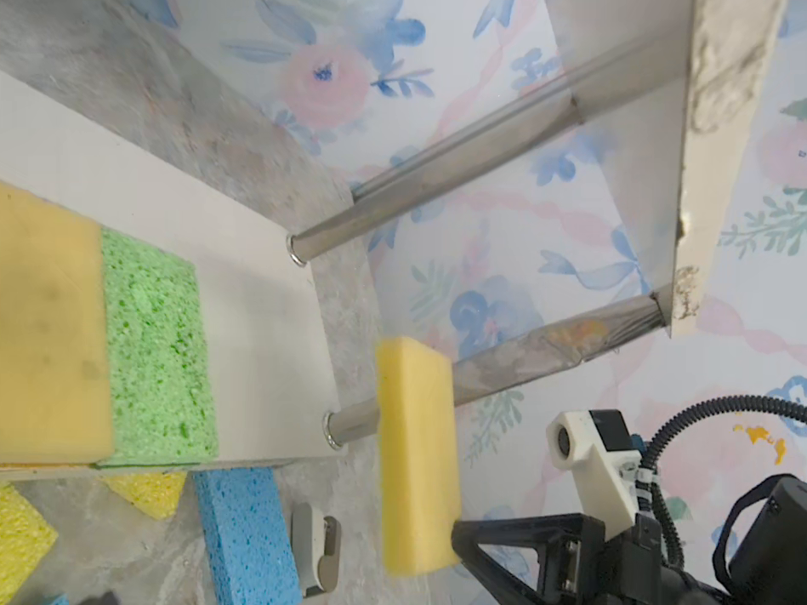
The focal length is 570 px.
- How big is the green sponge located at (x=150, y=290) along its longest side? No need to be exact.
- 11 centimeters
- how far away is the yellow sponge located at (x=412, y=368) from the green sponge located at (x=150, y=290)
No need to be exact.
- 15 centimeters
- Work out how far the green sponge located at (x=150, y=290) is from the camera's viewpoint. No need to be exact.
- 31 centimeters
